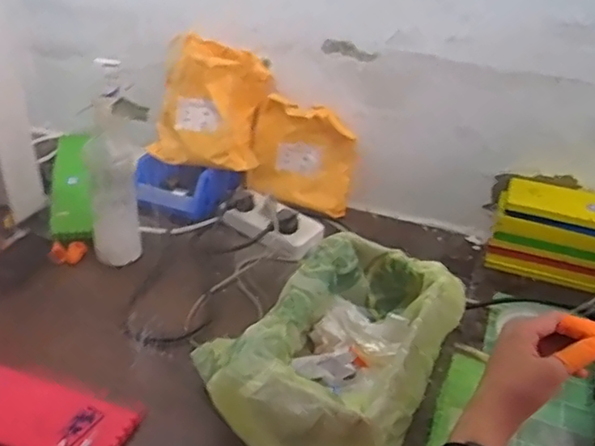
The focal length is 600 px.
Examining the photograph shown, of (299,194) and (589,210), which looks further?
(299,194)

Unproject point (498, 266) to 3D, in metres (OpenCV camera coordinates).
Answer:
(0.293, 0.064, 0.884)

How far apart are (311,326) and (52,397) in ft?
0.959

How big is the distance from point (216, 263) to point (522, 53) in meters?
0.513

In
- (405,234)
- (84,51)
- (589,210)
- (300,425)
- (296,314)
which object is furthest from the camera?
(84,51)

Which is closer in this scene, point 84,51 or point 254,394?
point 254,394

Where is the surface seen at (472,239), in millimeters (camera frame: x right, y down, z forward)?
(276, 26, 955)

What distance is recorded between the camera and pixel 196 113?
91.7 centimetres

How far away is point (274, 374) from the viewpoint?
56.9 centimetres

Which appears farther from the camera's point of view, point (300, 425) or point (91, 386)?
point (91, 386)

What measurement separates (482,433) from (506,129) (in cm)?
46.2

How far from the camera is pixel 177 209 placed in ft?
3.059

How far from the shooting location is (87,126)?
45.16 inches

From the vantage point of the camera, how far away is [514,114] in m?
0.834

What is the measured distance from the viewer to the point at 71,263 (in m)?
0.836

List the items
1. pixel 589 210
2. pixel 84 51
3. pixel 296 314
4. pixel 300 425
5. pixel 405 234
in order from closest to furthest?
1. pixel 300 425
2. pixel 296 314
3. pixel 589 210
4. pixel 405 234
5. pixel 84 51

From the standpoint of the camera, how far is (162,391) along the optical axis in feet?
2.142

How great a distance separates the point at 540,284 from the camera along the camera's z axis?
86.7cm

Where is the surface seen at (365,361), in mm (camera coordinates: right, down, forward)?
(73, 149, 650)

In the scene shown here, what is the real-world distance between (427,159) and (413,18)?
20.6cm

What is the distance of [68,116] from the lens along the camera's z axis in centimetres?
112.8

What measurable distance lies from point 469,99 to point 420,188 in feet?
0.543

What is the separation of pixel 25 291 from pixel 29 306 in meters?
0.027
